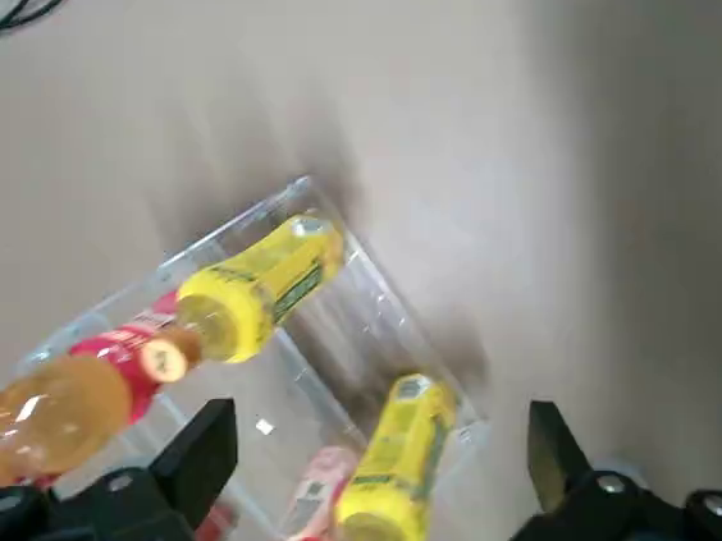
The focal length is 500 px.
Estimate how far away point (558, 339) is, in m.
0.462
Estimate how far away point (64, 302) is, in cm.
61.1
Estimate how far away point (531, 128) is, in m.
0.408
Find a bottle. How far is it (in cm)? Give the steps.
Pixel: (60, 412)
Edge pixels: (29, 376), (81, 462)
Span in the image = sqrt((81 - 29)**2 + (462 - 376)**2) = 100 px
Physical span ~ 6.0 cm
Distance from the camera = focal length * physical span / span in the image = 500 * 6.0 / 100 = 30.0 cm
